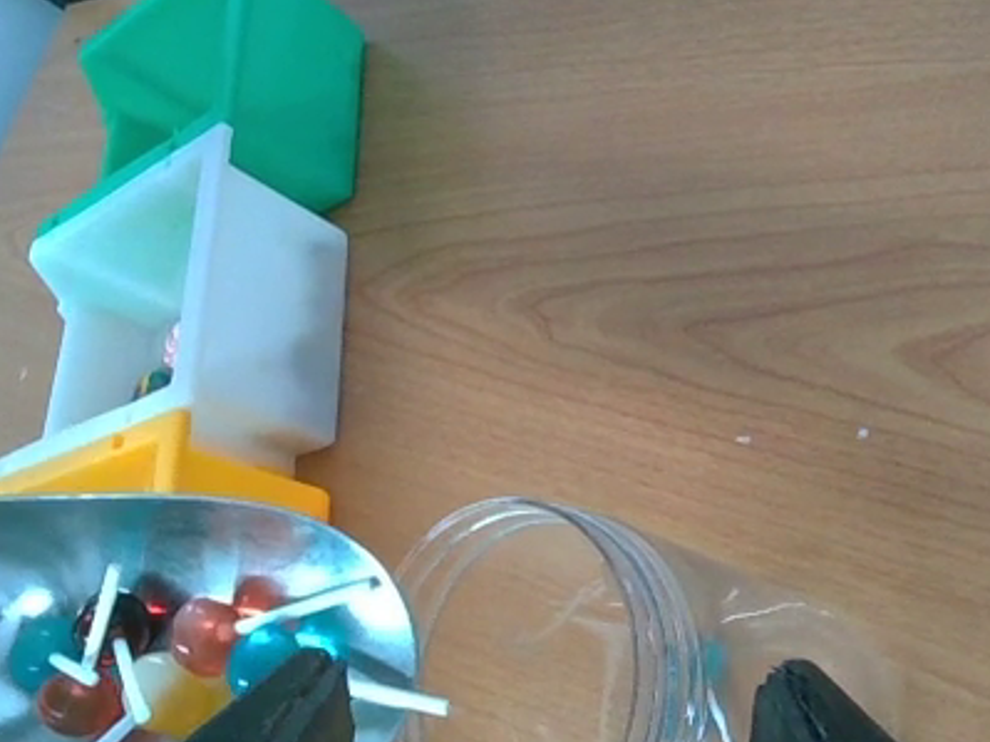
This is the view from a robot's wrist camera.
The jar at (601, 658), as compared with the white bin at (132, 281), is found further to the right in the image.
In distance from the camera, the white bin at (132, 281) compared with the jar at (601, 658) is farther.
The vertical direction in the picture that takes the jar at (601, 658) to the white bin at (132, 281) is up.
